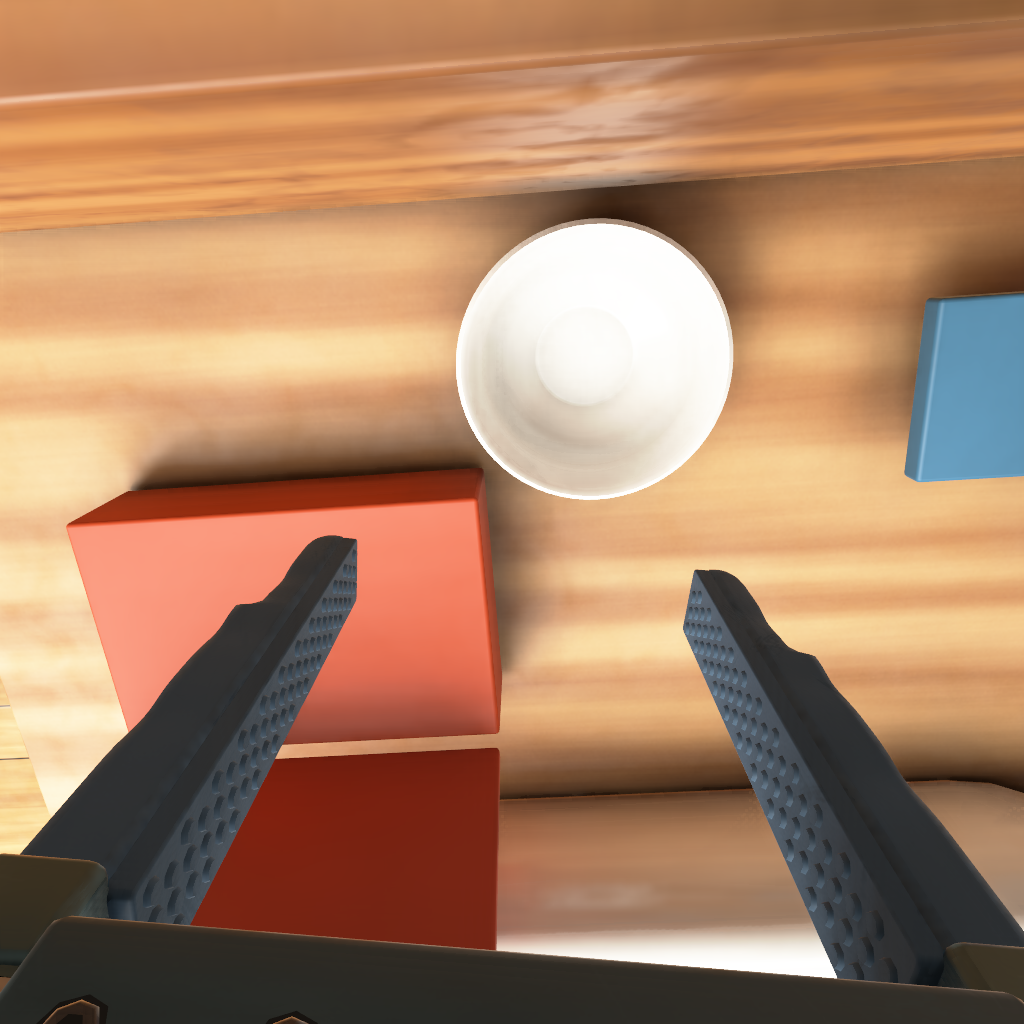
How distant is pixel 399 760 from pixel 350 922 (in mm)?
74

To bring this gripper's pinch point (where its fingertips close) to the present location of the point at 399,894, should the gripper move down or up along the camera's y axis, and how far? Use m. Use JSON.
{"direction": "down", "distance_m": 0.128}

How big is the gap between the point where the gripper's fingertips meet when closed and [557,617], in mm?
199

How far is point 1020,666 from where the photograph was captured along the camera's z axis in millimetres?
367

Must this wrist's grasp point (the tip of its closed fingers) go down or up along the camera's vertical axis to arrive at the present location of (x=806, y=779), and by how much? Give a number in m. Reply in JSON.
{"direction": "down", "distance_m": 0.021}

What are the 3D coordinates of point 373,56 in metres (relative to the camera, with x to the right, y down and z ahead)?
(-0.023, -0.077, 0.115)

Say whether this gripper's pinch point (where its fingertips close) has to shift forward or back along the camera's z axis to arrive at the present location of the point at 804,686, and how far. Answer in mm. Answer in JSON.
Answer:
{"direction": "back", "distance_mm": 50}

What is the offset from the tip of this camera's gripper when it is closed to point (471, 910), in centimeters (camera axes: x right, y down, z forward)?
(-1.8, 13.0, 8.5)

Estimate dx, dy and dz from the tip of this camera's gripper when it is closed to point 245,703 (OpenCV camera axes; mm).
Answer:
(-42, 10, -67)

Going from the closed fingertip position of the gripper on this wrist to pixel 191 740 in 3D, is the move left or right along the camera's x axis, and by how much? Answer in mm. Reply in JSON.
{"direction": "left", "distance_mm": 45}

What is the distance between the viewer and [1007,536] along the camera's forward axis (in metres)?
0.343

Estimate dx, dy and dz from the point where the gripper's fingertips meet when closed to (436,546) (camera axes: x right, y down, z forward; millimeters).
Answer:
(-35, -3, 128)

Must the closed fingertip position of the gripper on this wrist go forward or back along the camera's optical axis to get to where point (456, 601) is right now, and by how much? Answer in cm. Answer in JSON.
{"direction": "forward", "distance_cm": 13.7}

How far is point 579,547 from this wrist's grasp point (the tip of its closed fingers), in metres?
0.184

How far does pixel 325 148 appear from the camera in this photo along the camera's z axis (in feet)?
0.560

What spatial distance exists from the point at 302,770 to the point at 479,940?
0.117 m

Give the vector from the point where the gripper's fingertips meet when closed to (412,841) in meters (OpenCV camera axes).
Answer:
(-0.044, 0.117, 0.112)

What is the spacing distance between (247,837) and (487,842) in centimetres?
10.2

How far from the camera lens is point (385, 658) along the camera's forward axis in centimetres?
31.4

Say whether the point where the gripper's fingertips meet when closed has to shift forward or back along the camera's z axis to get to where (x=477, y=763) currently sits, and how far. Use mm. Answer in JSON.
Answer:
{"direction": "forward", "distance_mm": 144}
